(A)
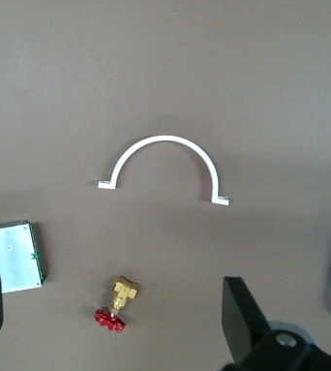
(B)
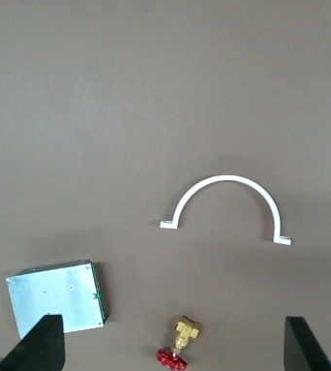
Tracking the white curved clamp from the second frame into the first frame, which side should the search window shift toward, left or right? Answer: Left.
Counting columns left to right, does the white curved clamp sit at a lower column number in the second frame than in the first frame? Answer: No.
